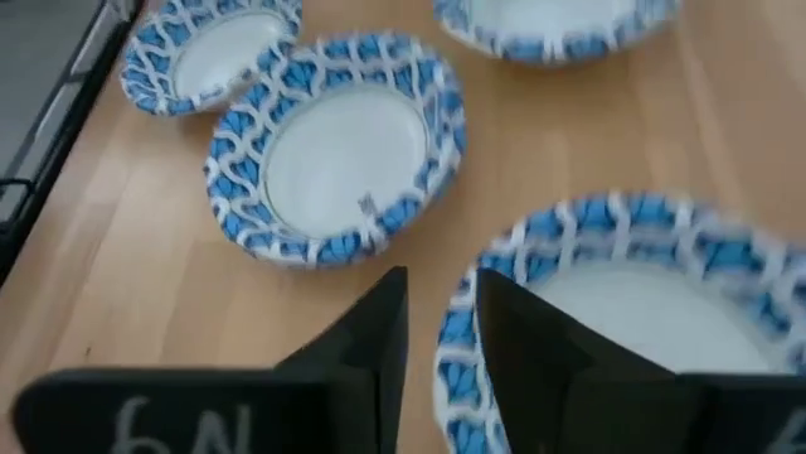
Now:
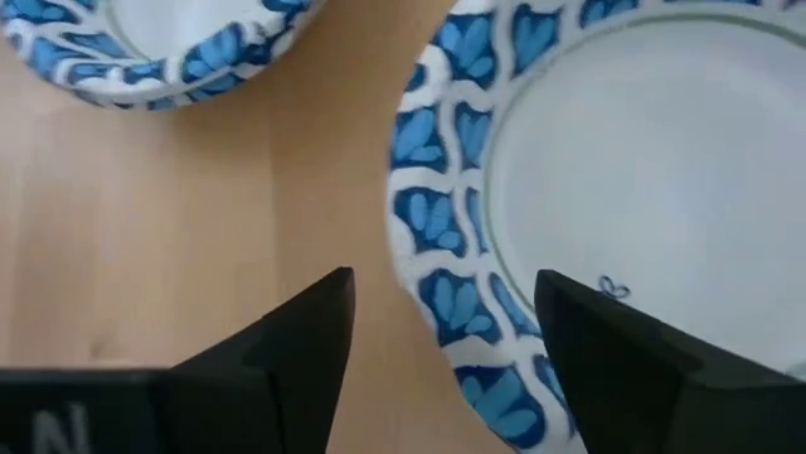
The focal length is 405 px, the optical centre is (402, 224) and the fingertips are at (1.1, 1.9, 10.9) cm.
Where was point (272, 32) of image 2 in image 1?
[377, 242]
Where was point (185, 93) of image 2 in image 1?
[314, 266]
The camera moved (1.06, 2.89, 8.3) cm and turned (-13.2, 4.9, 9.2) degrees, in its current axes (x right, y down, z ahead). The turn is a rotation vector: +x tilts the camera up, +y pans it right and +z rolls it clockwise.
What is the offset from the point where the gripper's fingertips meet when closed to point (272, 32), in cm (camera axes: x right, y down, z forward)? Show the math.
In image 1: (377, 242)
Lens distortion: small
With the camera's turn undone = (377, 242) rotated by (13.2, -4.9, -9.2) degrees = (337, 155)
Shift in y = 155 - 32 = 123 px
Pixels from centre = 155 - 224 = -69 px
Depth = (focal length * move down - pixels from centre * move ahead) / shift = (405 * 2.89 - (-69) * 8.3) / 123 = (1170.45 - (-572.7)) / 123 = 1743.15 / 123 = 14.2 cm
Right of the camera = (x - centre x) * depth / focal length = (272 - 402) * 14.2 / 405 = -4.6 cm
Down from the camera = (y - centre y) * depth / focal length = (32 - 224) * 14.2 / 405 = -6.7 cm
Offset = (right, down, depth) - fingertips = (-4.6, -6.7, 14.2) - (1.1, 1.9, 10.9) = (-5.7, -8.6, 3.3) cm
Would the fingertips close on that exact spot? no
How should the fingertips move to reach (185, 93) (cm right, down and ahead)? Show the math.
In image 1: (314, 266)
Lens distortion: small
With the camera's turn undone = (314, 266) rotated by (13.2, -4.9, -9.2) degrees = (278, 189)
Shift in y = 189 - 93 = 96 px
Pixels from centre = 189 - 224 = -35 px
Depth = (focal length * move down - pixels from centre * move ahead) / shift = (405 * 2.89 - (-35) * 8.3) / 96 = (1170.45 - (-290.5)) / 96 = 1460.95 / 96 = 15.2 cm
Right of the camera = (x - centre x) * depth / focal length = (185 - 402) * 15.2 / 405 = -8.1 cm
Down from the camera = (y - centre y) * depth / focal length = (93 - 224) * 15.2 / 405 = -4.9 cm
Offset = (right, down, depth) - fingertips = (-8.1, -4.9, 15.2) - (1.1, 1.9, 10.9) = (-9.2, -6.8, 4.3) cm
Would the fingertips close on that exact spot? no
